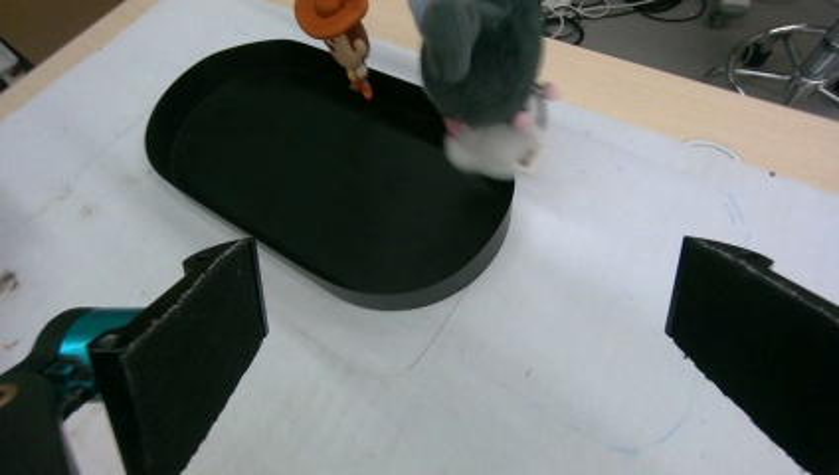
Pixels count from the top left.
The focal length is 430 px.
> Edge to edge, how wide is the tray?
~15.3 centimeters
> Can you tell how far the tray is from the camera?
~32.5 centimeters
